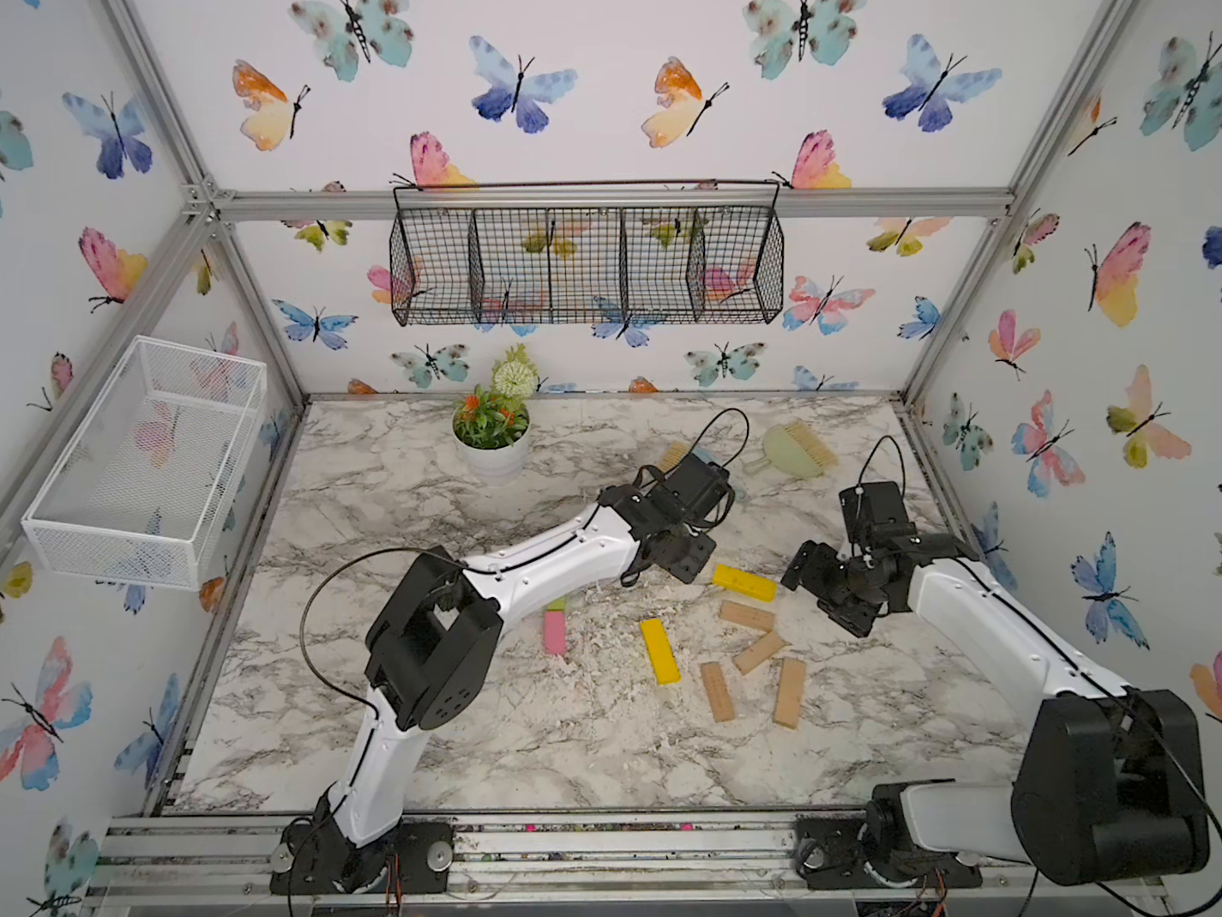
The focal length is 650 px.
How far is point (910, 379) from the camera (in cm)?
123.7
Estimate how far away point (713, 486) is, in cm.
70.8
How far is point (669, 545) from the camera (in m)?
0.67
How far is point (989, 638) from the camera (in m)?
0.52
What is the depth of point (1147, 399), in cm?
75.2
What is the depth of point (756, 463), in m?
1.14
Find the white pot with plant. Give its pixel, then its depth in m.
(491, 421), 0.976 m
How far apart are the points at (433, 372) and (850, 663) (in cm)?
86.5
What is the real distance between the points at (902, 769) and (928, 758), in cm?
4.0
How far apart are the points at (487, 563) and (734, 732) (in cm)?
49.7
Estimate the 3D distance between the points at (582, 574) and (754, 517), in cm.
56.0
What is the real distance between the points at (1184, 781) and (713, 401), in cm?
90.5
